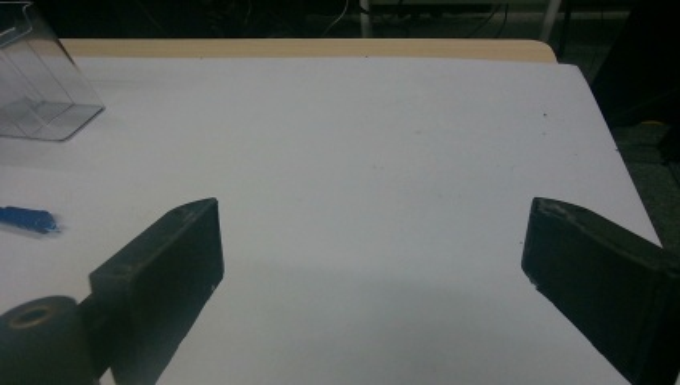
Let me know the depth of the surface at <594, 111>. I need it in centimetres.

27.0 centimetres

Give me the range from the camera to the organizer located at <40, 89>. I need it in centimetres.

30.8 centimetres

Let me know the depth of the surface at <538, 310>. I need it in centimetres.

17.4 centimetres

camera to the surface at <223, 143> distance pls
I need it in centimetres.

29.3 centimetres

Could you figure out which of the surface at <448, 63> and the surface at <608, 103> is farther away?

the surface at <608, 103>

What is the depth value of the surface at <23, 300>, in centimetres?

20.8 centimetres

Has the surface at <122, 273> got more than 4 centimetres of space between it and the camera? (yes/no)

yes

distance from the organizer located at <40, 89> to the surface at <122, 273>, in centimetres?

35.4 centimetres

